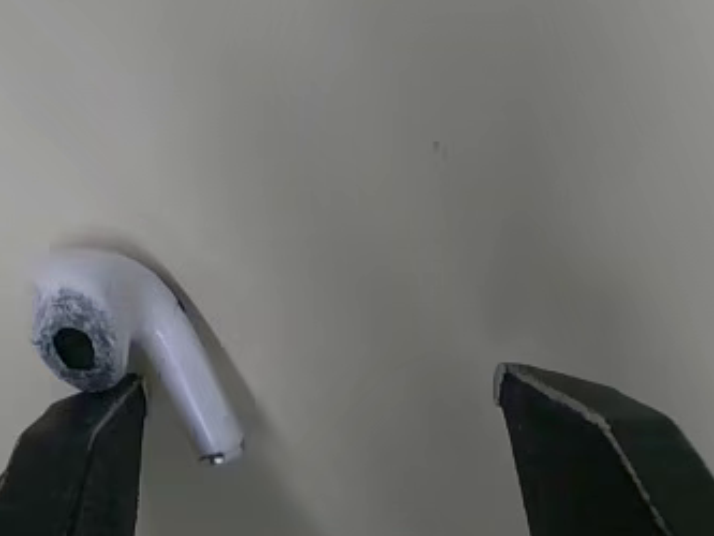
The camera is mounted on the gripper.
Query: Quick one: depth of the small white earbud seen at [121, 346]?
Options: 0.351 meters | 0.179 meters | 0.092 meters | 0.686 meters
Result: 0.092 meters
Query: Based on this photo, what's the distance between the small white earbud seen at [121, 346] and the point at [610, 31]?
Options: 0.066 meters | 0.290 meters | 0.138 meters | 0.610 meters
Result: 0.066 meters
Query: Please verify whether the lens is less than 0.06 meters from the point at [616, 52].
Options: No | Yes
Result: No
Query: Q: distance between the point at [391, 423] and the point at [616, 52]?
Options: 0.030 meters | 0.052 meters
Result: 0.052 meters
